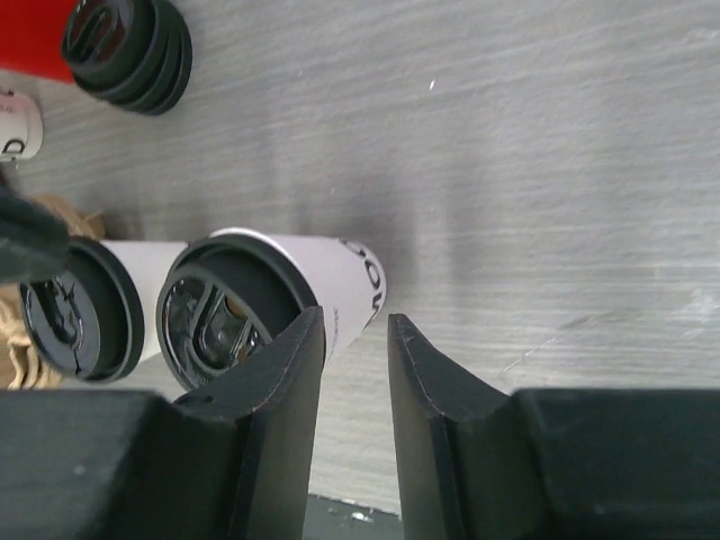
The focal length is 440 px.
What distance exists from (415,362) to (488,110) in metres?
0.20

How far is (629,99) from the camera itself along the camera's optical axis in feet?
0.73

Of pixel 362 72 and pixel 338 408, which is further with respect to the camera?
pixel 338 408

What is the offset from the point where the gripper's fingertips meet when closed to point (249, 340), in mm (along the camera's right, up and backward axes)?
(-46, -12, -40)

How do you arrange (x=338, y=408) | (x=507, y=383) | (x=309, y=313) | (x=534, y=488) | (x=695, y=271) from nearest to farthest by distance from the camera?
(x=534, y=488), (x=309, y=313), (x=695, y=271), (x=507, y=383), (x=338, y=408)

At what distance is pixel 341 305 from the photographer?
211mm

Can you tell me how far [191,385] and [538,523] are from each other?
197 millimetres

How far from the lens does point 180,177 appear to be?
13.93 inches

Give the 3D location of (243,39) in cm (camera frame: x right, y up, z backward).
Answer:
(-8.4, 16.3, -31.1)

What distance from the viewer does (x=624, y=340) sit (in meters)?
0.24

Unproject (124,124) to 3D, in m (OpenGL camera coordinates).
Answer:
(-0.202, 0.124, -0.371)

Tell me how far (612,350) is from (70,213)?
39.6cm

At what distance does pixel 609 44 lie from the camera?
0.22 meters

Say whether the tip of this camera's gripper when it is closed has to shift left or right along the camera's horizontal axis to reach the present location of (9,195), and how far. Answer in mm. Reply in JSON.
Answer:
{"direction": "left", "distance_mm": 141}

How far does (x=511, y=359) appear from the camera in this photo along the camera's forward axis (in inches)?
10.48

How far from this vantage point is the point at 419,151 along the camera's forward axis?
27.1 centimetres

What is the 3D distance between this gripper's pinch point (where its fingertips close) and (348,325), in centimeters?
7.0

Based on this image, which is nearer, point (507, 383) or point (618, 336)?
point (618, 336)

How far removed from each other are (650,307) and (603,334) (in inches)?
1.08

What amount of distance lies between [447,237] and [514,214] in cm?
4.2

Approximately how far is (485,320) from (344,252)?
0.316 ft

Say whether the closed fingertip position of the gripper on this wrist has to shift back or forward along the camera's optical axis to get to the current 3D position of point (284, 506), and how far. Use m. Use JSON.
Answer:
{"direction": "back", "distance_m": 0.072}

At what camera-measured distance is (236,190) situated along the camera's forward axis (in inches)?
13.08

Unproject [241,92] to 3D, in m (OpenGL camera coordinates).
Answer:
(-0.087, 0.128, -0.318)

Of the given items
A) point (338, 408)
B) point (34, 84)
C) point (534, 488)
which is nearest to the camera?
point (534, 488)

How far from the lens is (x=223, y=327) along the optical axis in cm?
19.5
